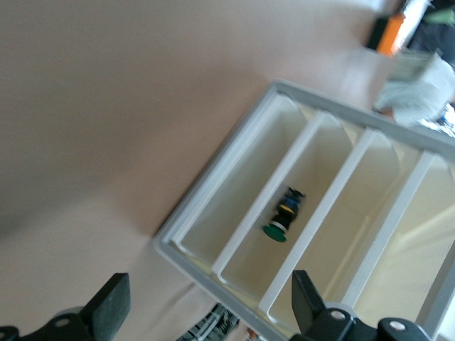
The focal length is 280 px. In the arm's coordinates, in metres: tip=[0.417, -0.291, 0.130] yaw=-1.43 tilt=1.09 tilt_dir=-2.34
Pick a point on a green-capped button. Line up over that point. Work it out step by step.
Green-capped button: at (284, 215)
Where the gripper would land: (83, 167)
Offset right in the image ≈ 0.187 m
Offset up in the image ≈ -0.201 m
Image right, in the arm's axes = (cos(yaw), sin(yaw)) = (cos(-1.43), sin(-1.43)) = (0.140, -0.990)
Image up, in the arm's axes = (-sin(yaw), cos(yaw)) = (0.990, 0.140)
Move = offset right · image right + offset up · image up = 0.187 · (0.140, -0.990) + (-0.201) · (0.990, 0.140) = (-0.173, -0.213) m
Target = tip + move = (0.417, -0.291) + (-0.173, -0.213) = (0.244, -0.504) m
Length of the move = √((-0.173)² + (-0.213)²) = 0.274 m
Lined up to begin with (within 0.02 m)? 0.274 ≥ 0.02, so no
